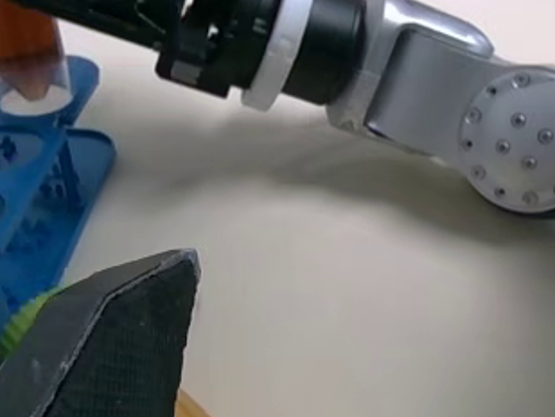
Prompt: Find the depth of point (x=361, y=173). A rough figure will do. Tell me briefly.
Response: Its depth is about 31cm.

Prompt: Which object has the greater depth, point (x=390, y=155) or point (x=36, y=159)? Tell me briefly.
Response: Point (x=390, y=155) sits farther back.

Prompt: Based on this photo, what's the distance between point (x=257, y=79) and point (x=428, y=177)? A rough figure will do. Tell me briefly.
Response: Estimated: 9cm.

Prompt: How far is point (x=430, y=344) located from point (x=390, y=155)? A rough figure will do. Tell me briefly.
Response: 11cm or so.

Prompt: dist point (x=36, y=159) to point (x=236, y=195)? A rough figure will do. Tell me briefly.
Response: Close to 8cm.

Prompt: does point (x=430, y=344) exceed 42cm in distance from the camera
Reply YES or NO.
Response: NO

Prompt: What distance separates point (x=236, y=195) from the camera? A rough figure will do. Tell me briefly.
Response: I'd estimate 30cm.

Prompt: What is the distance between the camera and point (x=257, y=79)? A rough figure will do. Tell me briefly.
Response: Estimated at 27cm.

